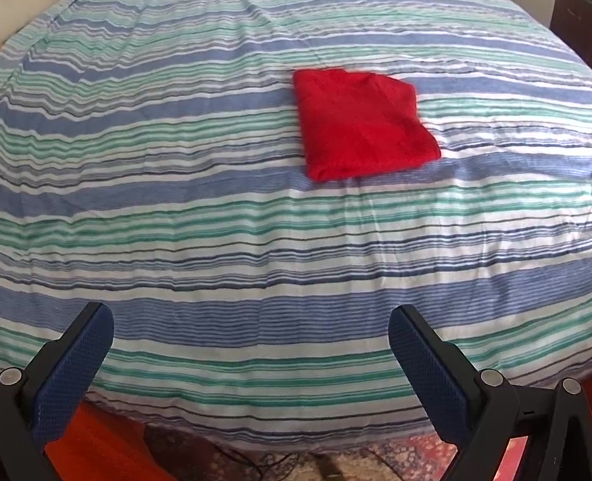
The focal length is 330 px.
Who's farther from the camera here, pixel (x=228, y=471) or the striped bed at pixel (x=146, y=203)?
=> pixel (x=228, y=471)
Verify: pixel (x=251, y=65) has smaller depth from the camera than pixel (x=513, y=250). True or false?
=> false
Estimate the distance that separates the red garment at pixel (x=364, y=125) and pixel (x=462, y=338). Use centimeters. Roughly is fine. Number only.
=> 30
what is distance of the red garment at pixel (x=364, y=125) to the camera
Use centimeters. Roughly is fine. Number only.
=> 43
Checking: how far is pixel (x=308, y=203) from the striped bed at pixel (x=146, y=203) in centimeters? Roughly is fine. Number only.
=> 23
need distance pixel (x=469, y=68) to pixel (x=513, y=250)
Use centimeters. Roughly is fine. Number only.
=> 42
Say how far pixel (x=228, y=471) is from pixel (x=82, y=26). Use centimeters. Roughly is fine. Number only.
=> 131
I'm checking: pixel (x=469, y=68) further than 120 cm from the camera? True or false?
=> false
